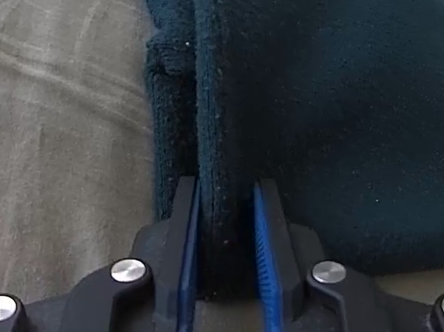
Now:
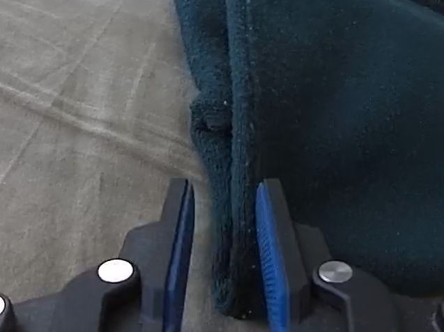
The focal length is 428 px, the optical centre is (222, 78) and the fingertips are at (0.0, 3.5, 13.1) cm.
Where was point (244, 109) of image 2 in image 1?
[210, 52]
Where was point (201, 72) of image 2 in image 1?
[161, 9]
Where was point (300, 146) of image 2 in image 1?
[270, 97]
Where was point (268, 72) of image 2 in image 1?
[237, 12]
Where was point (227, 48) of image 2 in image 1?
out of view
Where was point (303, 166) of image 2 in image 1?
[274, 120]
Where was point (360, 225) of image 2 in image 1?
[339, 188]
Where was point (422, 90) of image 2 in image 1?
[400, 46]
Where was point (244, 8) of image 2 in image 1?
out of view
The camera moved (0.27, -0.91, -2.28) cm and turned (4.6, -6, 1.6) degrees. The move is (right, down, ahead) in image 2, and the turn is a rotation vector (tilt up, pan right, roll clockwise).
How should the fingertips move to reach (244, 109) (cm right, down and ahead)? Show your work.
Same point in image 1: (210, 52)
Lens distortion: small
Without the rotation = (210, 52) rotated by (-4.6, 6, -1.6) degrees = (255, 86)
Shift in y = 86 - 109 = -23 px
Pixels from centre = 86 - 78 = 8 px
Depth = (focal length * move down - pixels from centre * move ahead) / shift = (428 * (-0.91) - 8 * (-2.28)) / (-23) = (-389.48 - (-18.24)) / (-23) = -371.24 / (-23) = 16.1 cm
Right of the camera = (x - centre x) * depth / focal length = (244 - 222) * 16.1 / 428 = 0.8 cm
Down from the camera = (y - centre y) * depth / focal length = (109 - 78) * 16.1 / 428 = 1.2 cm
From the fingertips = (right, down, depth) - fingertips = (0.8, 1.2, 16.1) - (0.0, 3.5, 13.1) = (0.8, -2.3, 3.0) cm
Is that point where the fingertips would close? no
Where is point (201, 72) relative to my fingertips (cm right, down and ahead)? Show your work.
Same point in image 1: (161, 9)
Lens distortion: small
Without the rotation = (161, 9) rotated by (-4.6, 6, -1.6) degrees = (205, 45)
Shift in y = 45 - 72 = -27 px
Pixels from centre = 45 - 78 = -33 px
Depth = (focal length * move down - pixels from centre * move ahead) / shift = (428 * (-0.91) - (-33) * (-2.28)) / (-27) = (-389.48 - 75.24) / (-27) = -464.72 / (-27) = 17.2 cm
Right of the camera = (x - centre x) * depth / focal length = (201 - 222) * 17.2 / 428 = -0.8 cm
Down from the camera = (y - centre y) * depth / focal length = (72 - 78) * 17.2 / 428 = -0.2 cm
From the fingertips = (right, down, depth) - fingertips = (-0.8, -0.2, 17.2) - (0.0, 3.5, 13.1) = (-0.8, -3.7, 4.1) cm
Is that point where the fingertips would close? no
